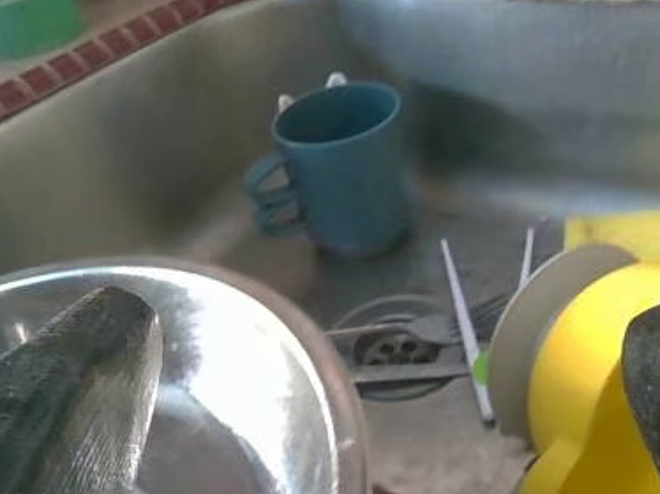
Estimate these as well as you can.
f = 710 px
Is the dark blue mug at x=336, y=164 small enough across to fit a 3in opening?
No
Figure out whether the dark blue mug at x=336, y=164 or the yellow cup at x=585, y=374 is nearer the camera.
The yellow cup
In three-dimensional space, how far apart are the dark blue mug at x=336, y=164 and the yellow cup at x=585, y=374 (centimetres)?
21.9cm
